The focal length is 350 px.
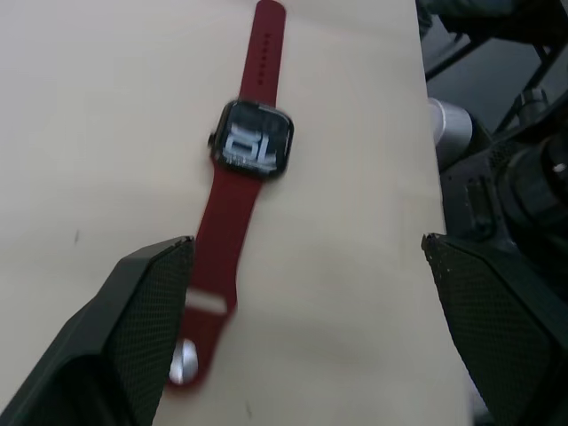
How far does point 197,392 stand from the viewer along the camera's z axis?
0.114 metres

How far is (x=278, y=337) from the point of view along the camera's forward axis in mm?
127

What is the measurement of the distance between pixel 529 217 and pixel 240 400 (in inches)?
8.78

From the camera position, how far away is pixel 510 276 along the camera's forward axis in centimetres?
6.8

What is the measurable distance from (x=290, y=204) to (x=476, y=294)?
0.090 metres

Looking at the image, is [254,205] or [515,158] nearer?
[254,205]

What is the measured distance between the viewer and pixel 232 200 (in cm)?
14.9

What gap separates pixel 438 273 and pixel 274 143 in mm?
96

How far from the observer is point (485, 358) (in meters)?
0.072

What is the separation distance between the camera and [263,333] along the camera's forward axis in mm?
127

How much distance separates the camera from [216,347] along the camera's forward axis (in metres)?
0.122

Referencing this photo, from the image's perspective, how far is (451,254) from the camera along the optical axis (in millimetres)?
87

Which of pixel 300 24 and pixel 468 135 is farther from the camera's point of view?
pixel 468 135

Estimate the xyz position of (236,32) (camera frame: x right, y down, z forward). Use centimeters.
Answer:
(-2.0, -10.6, 20.2)

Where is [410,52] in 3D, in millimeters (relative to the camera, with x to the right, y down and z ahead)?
(95, -110, 231)

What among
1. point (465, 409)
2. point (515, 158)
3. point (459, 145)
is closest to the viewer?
point (465, 409)

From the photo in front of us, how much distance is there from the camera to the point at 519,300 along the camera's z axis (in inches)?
2.49

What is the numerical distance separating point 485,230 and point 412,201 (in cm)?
11.5

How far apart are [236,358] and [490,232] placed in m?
0.214

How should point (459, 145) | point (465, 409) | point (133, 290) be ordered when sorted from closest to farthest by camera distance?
1. point (133, 290)
2. point (465, 409)
3. point (459, 145)

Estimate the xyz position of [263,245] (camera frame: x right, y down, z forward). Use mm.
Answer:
(-4, 13, 143)

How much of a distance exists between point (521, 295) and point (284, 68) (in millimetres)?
169

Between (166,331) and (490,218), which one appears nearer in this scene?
(166,331)
